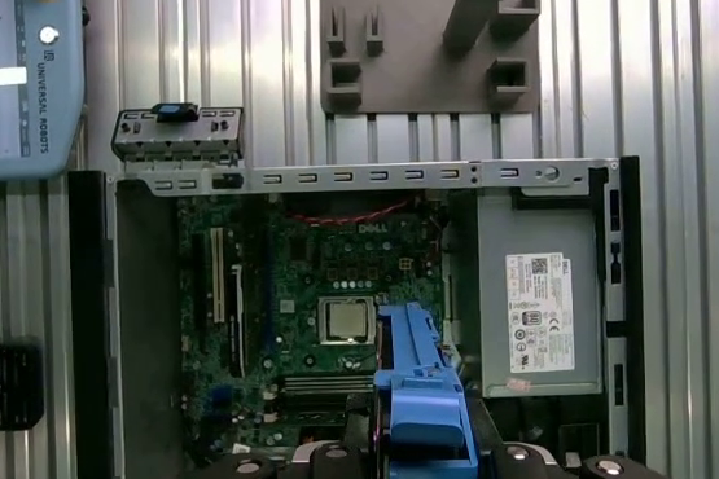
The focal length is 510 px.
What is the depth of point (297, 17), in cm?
49.0
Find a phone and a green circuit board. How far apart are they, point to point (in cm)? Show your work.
Phone: at (7, 369), depth ≈ 47.4 cm
Green circuit board: at (284, 288), depth ≈ 47.2 cm
Difference across the image ≈ 27.2 cm
Depth difference = 47.4 - 47.2 = 0.2 cm
Distance = √(difference across the image² + depth difference²) = √(27.2² + 0.2²) = 27.2 cm
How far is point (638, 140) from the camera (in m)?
0.49
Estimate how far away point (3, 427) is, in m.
0.47
